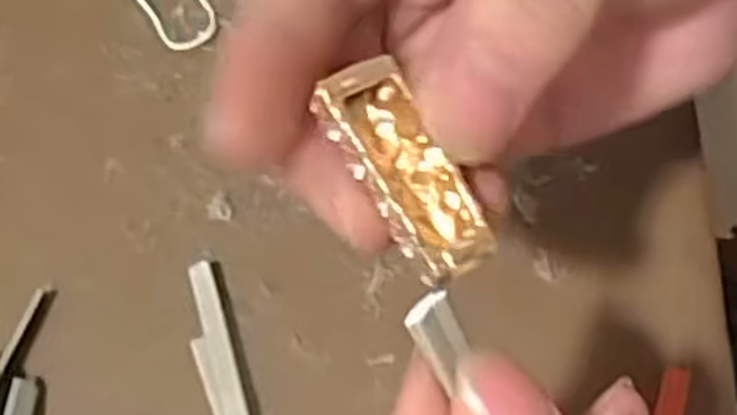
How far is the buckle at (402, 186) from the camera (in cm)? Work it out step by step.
Edges: (341, 69), (464, 273)
Real size ≈ 3.8 cm
Apparent size = √((464 - 341)² + (273 - 69)²) = 238 px
Focal length ≈ 960 px
Distance = focal length · real size / apparent size = 960 · 3.8 / 238 = 15.3 cm
